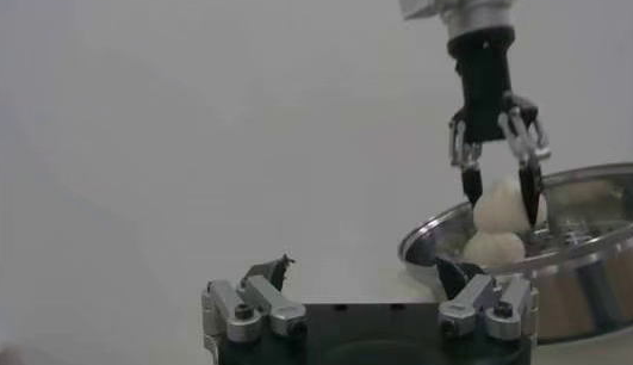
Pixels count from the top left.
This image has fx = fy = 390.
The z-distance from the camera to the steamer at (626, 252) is 293mm.
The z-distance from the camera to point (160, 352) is 712mm.
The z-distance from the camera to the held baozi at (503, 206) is 407mm.
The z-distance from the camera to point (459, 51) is 402mm.
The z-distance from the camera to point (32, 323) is 697mm.
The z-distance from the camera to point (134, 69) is 675mm.
